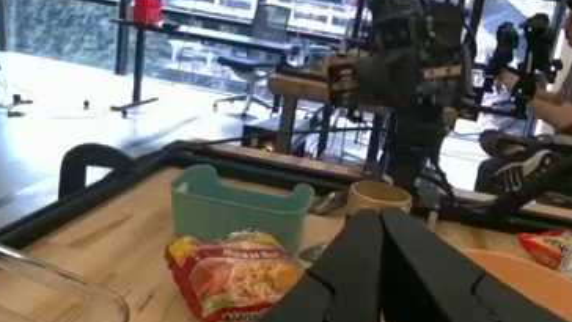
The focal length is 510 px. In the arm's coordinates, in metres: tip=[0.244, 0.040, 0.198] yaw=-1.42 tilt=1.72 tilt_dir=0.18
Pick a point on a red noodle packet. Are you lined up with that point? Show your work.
Red noodle packet: at (234, 277)
Spot straight below the gripper: below the image
Error right in the image ≈ -0.072 m
Error up in the image ≈ 0.284 m
Image right, in the arm's axes = (cos(yaw), sin(yaw)) = (cos(-1.42), sin(-1.42)) = (0.150, -0.989)
Image up, in the arm's axes = (-sin(yaw), cos(yaw)) = (0.989, 0.150)
Move = error right × image right + error up × image up = -0.072 × (0.150, -0.989) + 0.284 × (0.989, 0.150) = (0.270, 0.114) m
Goal = tip + move = (0.244, 0.040) + (0.270, 0.114) = (0.514, 0.154) m
Length of the move = √(0.270² + 0.114²) = 0.293 m
Lined up (within 0.02 m)? 0.293 ≥ 0.02, so no
